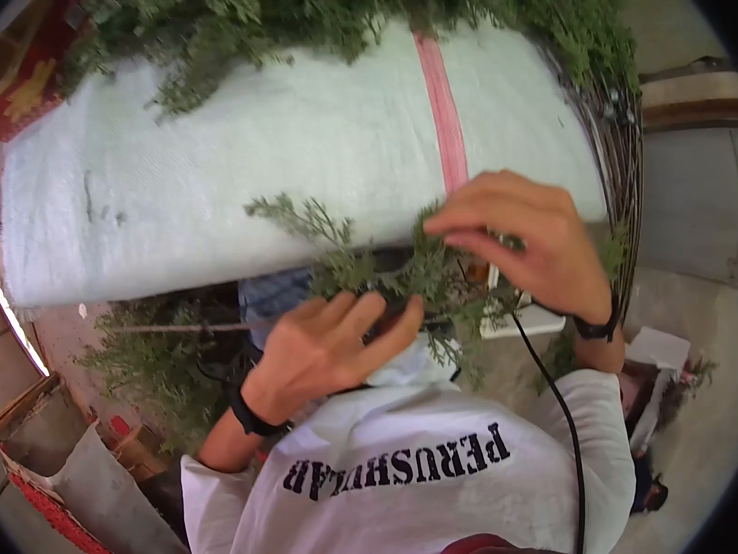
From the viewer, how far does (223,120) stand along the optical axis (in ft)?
0.638

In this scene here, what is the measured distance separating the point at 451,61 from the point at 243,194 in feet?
0.842

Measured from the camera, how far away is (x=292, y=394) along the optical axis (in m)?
0.224

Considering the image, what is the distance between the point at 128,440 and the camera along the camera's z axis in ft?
2.545

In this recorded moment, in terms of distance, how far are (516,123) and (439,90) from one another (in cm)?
10.2

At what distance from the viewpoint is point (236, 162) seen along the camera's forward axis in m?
0.206

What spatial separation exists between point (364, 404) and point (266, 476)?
0.493 feet

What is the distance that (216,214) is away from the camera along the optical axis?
8.27 inches

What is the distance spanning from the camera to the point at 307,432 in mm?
289

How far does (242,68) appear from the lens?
0.187m

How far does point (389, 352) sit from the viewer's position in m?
0.202

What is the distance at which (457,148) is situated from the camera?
248 millimetres

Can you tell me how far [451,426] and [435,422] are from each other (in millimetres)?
20

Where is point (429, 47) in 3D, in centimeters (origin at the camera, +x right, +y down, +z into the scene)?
(7.0, -24.4, 22.5)

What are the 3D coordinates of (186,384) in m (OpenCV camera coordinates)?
(-0.461, 0.280, 0.579)

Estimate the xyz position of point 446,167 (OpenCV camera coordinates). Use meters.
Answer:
(0.076, -0.104, 0.250)

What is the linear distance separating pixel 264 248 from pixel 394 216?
118 mm

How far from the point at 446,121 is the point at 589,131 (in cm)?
26.9
